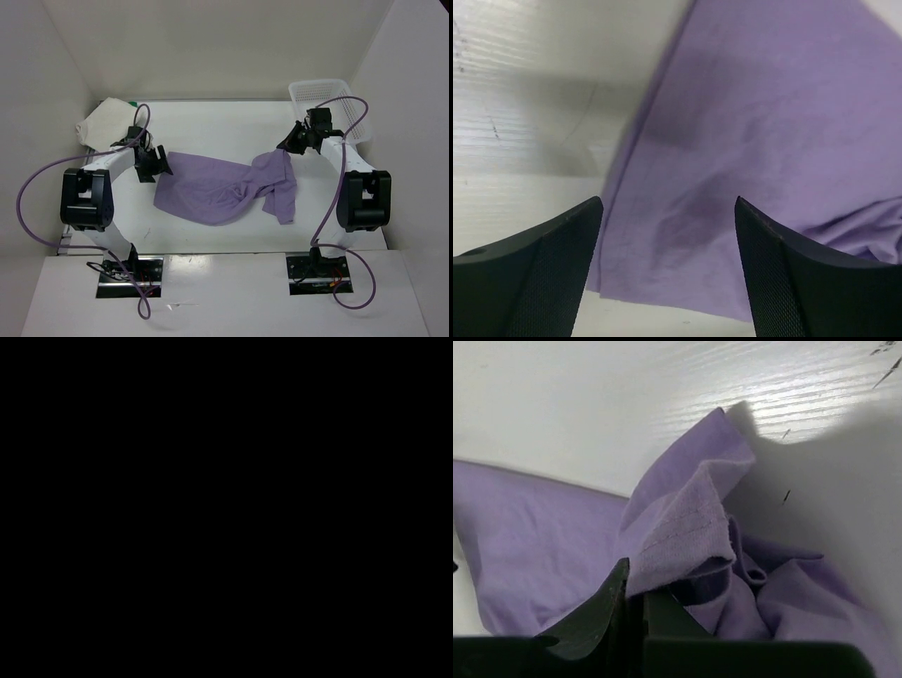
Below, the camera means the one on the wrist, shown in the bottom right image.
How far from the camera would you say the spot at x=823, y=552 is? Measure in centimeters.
~22.7 cm.
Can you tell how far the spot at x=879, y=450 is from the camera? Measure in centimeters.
~19.5 cm.
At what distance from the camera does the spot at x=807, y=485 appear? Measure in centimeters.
~22.1 cm.
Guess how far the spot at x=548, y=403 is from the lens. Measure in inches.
~12.8 in.
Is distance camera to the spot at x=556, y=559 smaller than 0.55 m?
Yes.
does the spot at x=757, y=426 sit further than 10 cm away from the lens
Yes.
